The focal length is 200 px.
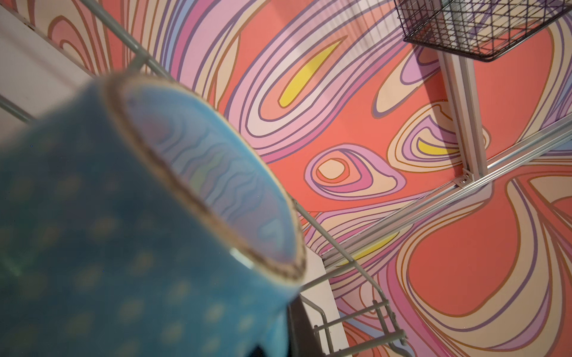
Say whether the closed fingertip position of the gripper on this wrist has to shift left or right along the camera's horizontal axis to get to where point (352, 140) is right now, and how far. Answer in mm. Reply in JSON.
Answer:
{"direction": "right", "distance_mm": 173}

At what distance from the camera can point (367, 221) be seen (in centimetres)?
58.8

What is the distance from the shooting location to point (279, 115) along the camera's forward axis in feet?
1.279

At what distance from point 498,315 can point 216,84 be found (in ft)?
2.126

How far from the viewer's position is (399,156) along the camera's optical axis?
1.569ft

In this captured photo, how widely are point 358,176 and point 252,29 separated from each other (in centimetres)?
37.4

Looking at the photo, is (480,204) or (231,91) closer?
(231,91)

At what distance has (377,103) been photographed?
0.402m

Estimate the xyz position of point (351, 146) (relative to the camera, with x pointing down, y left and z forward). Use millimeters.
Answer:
(-66, -173, 449)

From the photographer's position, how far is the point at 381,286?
1.710 feet

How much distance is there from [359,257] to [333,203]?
0.198m

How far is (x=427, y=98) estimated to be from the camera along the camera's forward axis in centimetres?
40.8

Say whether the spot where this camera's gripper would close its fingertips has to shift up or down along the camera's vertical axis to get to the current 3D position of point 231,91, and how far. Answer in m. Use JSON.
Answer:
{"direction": "up", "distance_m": 0.195}

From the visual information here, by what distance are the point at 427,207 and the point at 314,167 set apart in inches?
13.26

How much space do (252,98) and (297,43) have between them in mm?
112

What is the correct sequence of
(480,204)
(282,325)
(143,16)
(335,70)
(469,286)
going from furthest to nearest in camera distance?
(480,204) → (469,286) → (335,70) → (143,16) → (282,325)

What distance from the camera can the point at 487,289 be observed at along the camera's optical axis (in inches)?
15.61

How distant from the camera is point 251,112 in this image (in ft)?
1.242

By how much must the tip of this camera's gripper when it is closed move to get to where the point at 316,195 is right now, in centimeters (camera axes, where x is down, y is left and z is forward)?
(-0.9, -10.8, 41.8)

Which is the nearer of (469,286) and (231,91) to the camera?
(231,91)

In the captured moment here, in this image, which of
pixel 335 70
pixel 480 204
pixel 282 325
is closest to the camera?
pixel 282 325

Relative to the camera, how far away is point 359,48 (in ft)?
1.136

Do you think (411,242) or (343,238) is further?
(343,238)

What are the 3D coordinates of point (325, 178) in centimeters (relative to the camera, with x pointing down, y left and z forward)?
(0.2, -12.3, 48.7)

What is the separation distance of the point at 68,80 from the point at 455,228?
77.3 centimetres

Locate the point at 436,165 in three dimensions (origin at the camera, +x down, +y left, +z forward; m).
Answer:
(-0.029, -0.406, 0.501)

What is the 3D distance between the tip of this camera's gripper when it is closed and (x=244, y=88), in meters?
0.333
